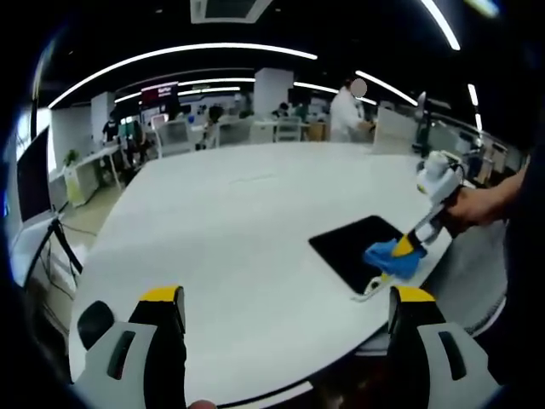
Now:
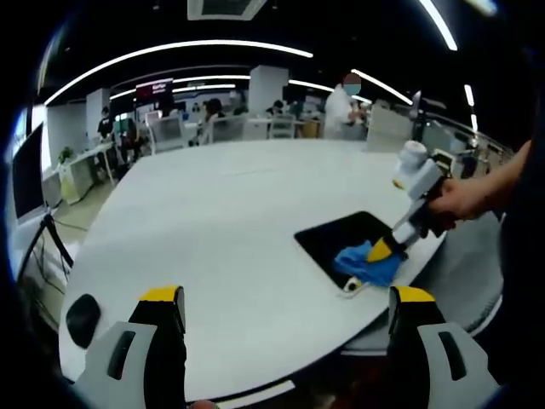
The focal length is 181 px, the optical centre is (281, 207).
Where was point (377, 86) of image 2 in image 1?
[381, 87]
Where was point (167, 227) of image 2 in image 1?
[180, 232]
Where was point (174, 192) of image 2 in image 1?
[184, 196]
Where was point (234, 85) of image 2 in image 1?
[239, 88]
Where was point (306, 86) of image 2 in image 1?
[311, 88]
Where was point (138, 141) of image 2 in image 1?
[144, 145]
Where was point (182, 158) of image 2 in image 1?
[189, 162]
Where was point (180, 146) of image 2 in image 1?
[187, 149]
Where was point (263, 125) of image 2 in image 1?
[269, 128]
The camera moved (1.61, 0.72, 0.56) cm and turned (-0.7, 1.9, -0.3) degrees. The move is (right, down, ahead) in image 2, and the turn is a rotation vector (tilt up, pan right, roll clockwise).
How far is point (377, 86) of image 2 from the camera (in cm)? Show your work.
Same point in image 1: (381, 87)
Lens distortion: too large to triangulate
Depth by eye: about 409.1 cm
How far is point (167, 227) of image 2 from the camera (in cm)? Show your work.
Same point in image 1: (180, 232)
Lens distortion: too large to triangulate
Depth by eye: about 35.1 cm
